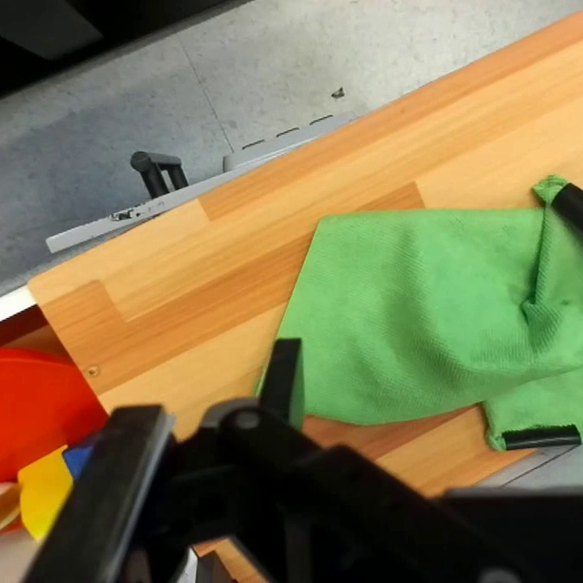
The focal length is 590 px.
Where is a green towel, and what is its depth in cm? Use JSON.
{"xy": [461, 308], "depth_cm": 34.6}
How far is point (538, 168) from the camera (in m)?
0.366
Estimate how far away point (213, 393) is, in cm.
36.2
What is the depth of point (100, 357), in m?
0.347
